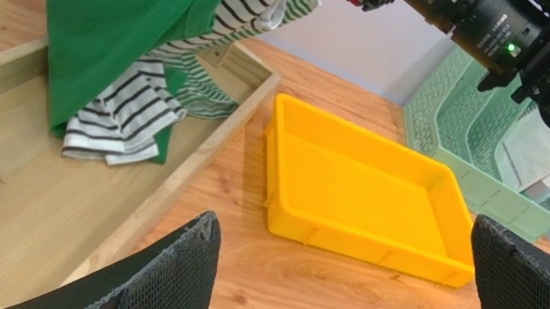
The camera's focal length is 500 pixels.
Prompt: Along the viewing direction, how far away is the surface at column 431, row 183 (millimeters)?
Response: Its depth is about 910 millimeters.

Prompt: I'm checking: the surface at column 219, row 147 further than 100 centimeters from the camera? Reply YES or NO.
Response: NO

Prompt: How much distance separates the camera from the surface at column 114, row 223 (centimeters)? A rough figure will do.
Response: Maybe 55 centimeters.

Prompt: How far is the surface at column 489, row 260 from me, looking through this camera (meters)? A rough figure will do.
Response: Estimated at 0.12 meters.

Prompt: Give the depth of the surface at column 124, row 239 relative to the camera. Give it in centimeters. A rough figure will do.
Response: Approximately 49 centimeters.

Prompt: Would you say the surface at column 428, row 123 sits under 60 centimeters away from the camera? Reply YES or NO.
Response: NO

